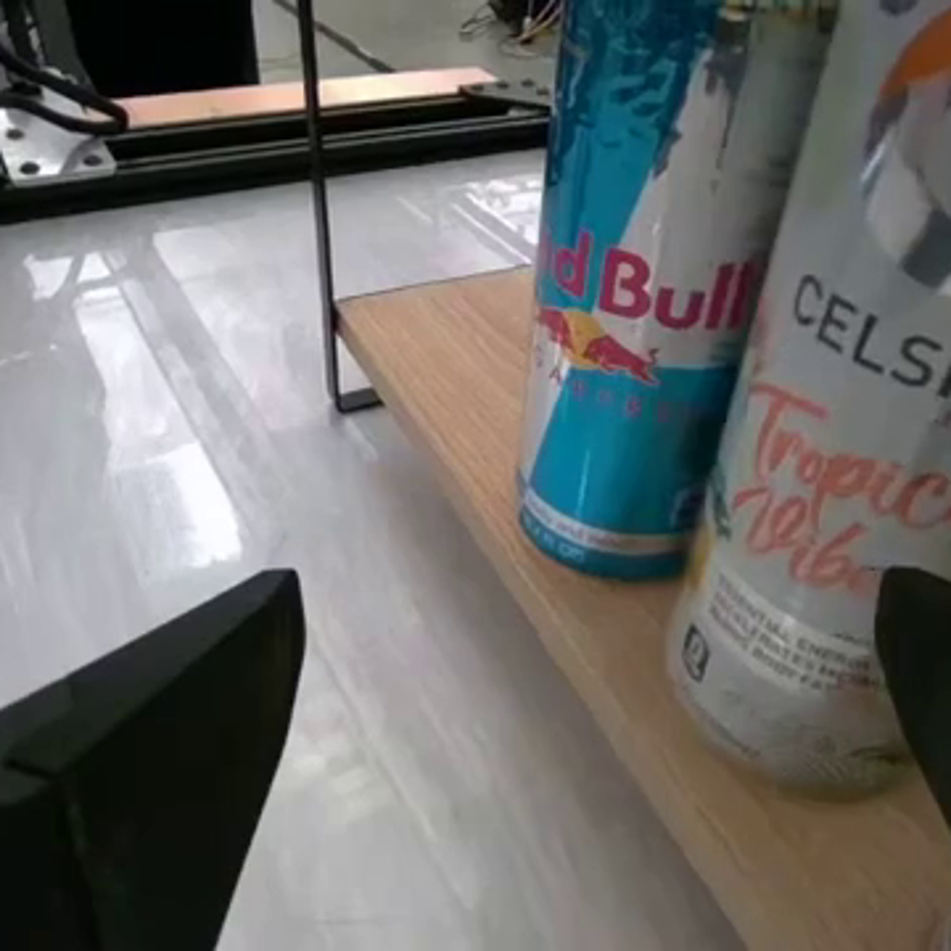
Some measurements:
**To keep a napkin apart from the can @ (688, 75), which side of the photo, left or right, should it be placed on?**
left

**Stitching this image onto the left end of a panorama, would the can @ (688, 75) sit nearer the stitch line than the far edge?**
yes

